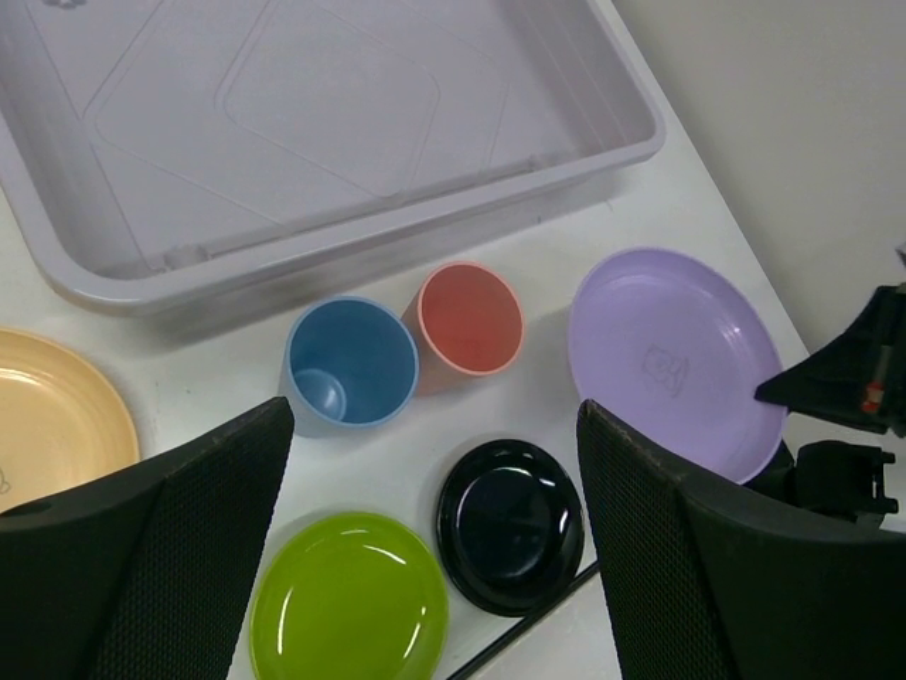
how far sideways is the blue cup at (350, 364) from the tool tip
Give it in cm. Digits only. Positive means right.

-7.7

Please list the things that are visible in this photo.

A grey tray, a blue cup, a coral-red cup, orange, purple, green and black dishes, a thin black rod, and parts of robotic grippers are visible.

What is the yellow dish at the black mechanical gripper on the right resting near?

The dish at the black mechanical gripper on the right is purple, not yellow.

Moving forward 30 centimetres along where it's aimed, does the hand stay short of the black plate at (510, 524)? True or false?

False

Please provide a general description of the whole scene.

The photo looks down on a white surface holding a large grey tray, two cups and several round dishes in different colours. Two dark, ridged gripper fingers extend into view from the bottom. At the right, a black mechanical gripper is at the edge of one of the dishes.

